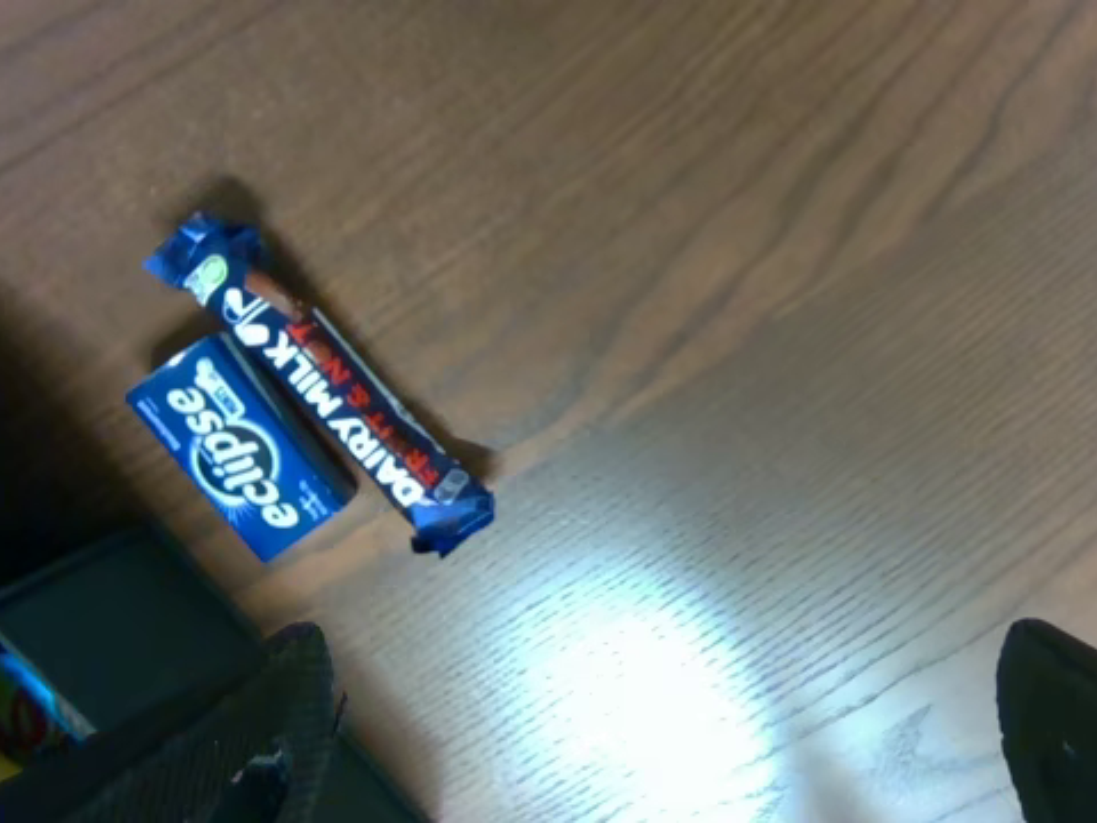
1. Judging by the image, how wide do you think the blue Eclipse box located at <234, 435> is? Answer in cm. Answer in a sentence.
My estimate is 4.1 centimetres.
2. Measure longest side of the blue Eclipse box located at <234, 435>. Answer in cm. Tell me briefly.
Around 7.7 centimetres long.
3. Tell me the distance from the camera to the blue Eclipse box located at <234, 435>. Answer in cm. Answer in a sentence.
The depth is 26.2 centimetres.
